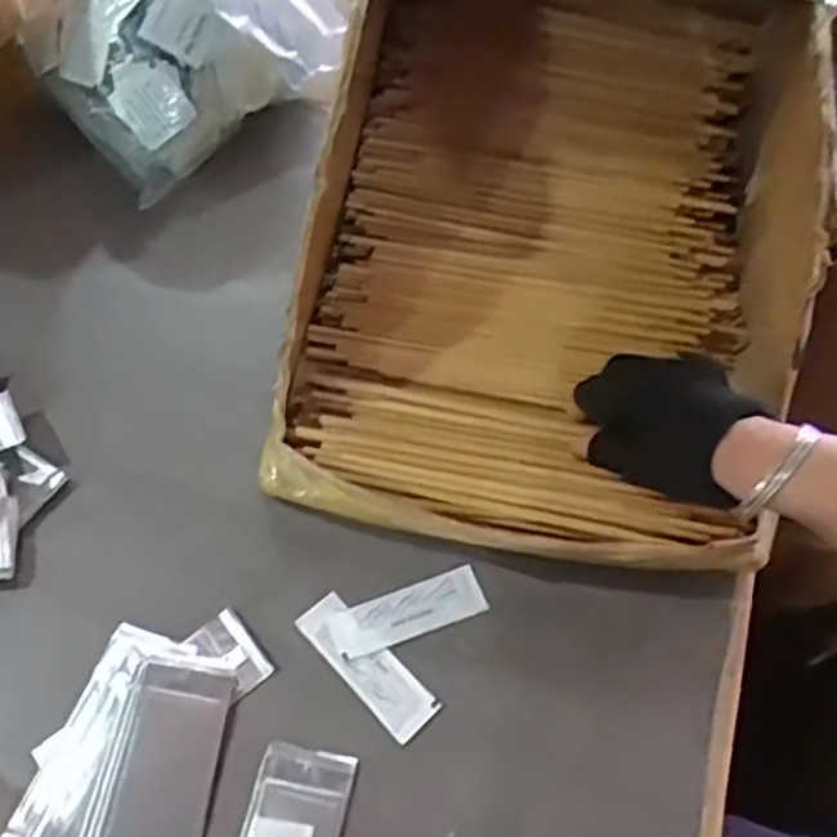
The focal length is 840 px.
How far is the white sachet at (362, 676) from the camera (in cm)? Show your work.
Edge pixels: (315, 604), (423, 728)
True span: about 9.4 cm
Apparent span = sqrt((423 - 315)^2 + (728 - 604)^2) = 164 px
Distance from the camera = focal length * true span / apparent span = 840 * 9.4 / 164 = 48.1 cm
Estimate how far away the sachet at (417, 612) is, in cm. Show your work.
Edge pixels: (333, 642), (481, 587)
True span: about 9.4 cm
Apparent span = sqrt((481 - 333)^2 + (642 - 587)^2) = 158 px
Distance from the camera = focal length * true span / apparent span = 840 * 9.4 / 158 = 50.0 cm
